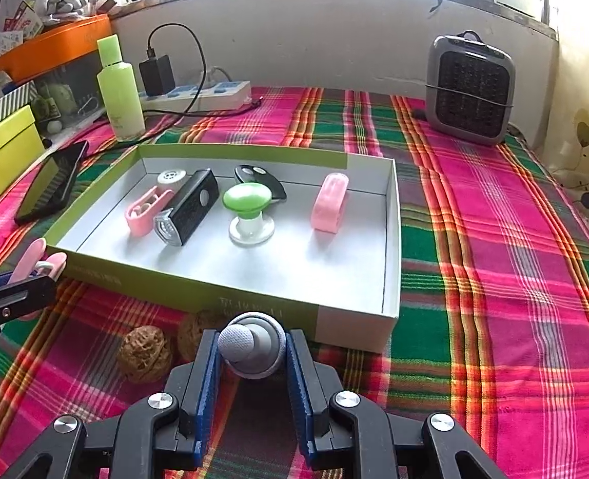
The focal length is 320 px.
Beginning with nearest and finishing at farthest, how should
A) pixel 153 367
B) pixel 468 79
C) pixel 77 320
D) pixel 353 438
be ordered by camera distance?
1. pixel 353 438
2. pixel 153 367
3. pixel 77 320
4. pixel 468 79

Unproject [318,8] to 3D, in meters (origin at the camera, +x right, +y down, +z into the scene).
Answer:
(0.062, -0.428, 0.472)

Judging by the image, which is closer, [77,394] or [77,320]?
[77,394]

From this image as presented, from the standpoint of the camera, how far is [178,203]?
0.212 metres

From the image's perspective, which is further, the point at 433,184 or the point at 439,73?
the point at 439,73

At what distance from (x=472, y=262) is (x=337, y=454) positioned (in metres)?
0.191

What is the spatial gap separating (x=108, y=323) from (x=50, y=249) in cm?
7.3

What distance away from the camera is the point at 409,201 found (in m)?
0.257

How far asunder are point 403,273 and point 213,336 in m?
0.138

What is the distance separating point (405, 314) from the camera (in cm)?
17.6

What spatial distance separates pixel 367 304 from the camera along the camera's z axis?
18.2cm

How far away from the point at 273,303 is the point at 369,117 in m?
0.338

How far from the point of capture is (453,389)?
0.458 ft

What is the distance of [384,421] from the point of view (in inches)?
2.71

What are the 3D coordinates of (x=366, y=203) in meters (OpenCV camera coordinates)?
(0.059, -0.029, 0.251)

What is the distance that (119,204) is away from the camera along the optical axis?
26.1 centimetres

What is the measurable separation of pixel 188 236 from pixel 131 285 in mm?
61

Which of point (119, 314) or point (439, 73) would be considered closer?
point (119, 314)

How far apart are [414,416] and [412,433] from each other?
78 millimetres

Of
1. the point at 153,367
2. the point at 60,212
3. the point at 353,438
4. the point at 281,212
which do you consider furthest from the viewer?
the point at 60,212

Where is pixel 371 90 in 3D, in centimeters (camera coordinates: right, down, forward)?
(15.9, -29.2, 56.0)

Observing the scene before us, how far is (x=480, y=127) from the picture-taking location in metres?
0.336

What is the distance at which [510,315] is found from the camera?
17.1cm
